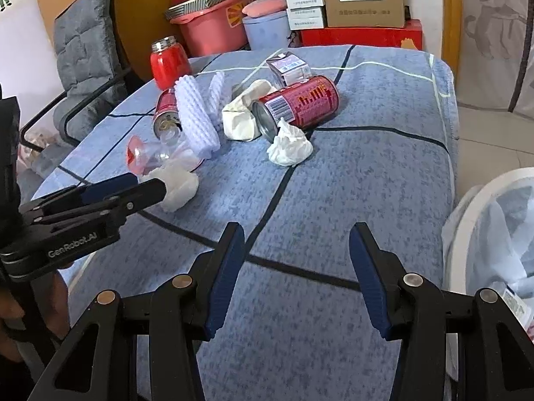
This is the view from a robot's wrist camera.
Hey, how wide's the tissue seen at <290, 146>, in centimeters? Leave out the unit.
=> 3.4
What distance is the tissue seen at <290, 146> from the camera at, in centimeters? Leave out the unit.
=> 24.3
